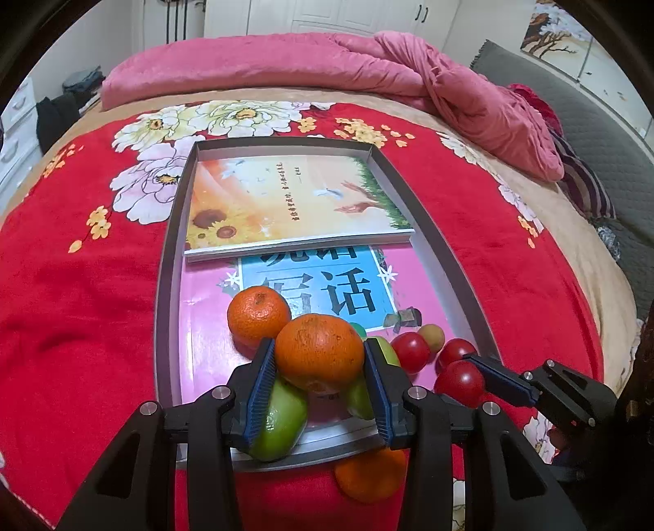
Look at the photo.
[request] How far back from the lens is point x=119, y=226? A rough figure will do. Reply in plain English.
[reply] Measured from the camera, point x=119, y=226 is 176 millimeters away.
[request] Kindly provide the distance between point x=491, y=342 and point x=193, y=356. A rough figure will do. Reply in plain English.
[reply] The straight-line distance between point x=491, y=342 and point x=193, y=356 is 215 millimeters.
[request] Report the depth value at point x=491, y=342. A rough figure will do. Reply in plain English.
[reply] The photo places point x=491, y=342 at a depth of 159 millimeters.
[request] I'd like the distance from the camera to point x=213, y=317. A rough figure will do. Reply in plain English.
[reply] In camera coordinates, point x=213, y=317 has a depth of 161 millimeters.
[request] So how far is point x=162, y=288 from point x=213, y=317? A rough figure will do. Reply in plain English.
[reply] A string stretched from point x=162, y=288 to point x=213, y=317 would measure 41 millimeters.
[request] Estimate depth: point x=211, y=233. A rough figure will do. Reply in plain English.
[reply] The camera is separated from point x=211, y=233 by 186 millimeters.
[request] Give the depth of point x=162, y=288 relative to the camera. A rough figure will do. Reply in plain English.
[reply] The distance from the camera to point x=162, y=288 is 138 millimeters.
